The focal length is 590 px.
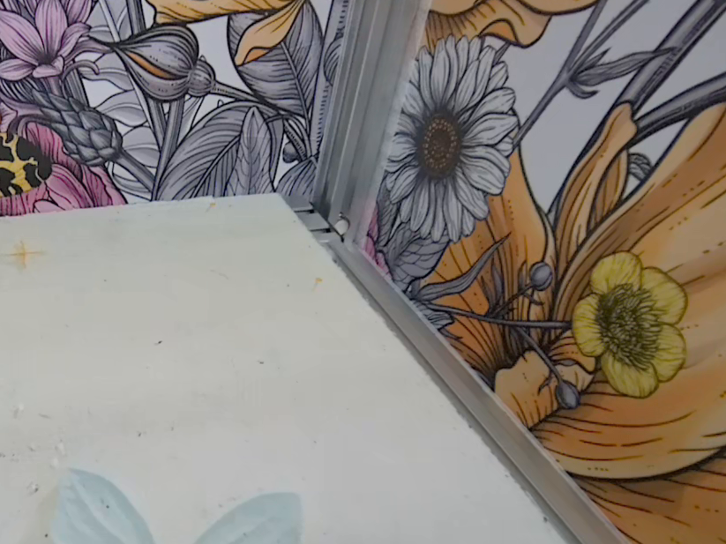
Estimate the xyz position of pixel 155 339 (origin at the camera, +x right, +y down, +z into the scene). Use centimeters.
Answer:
(-11.0, 3.3, 30.4)

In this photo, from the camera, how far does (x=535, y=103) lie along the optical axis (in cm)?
38.3

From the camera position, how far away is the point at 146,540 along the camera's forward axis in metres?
0.21

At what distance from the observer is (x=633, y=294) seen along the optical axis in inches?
13.41

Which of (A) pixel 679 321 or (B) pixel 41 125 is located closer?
(A) pixel 679 321

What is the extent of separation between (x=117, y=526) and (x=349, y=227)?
329 millimetres

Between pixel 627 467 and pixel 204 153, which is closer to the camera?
pixel 627 467

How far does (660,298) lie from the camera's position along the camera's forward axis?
33.0 centimetres

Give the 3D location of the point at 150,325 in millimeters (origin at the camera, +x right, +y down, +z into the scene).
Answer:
(-116, 26, 312)

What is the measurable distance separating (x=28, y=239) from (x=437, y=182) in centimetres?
27.7

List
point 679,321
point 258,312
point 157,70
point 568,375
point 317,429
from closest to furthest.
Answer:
1. point 317,429
2. point 679,321
3. point 258,312
4. point 568,375
5. point 157,70

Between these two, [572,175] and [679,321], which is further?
[572,175]

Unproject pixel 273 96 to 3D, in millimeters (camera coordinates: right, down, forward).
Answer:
(-70, -121, 465)

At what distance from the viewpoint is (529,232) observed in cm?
38.8

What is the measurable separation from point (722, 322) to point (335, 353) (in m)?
0.16

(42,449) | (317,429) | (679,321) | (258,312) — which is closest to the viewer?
(42,449)

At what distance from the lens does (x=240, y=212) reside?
435 mm

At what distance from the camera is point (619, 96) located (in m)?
0.34

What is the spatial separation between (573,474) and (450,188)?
18.1cm

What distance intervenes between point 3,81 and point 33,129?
34 mm

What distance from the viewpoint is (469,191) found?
0.42 metres

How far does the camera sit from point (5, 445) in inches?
8.77

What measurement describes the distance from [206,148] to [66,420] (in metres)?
0.26
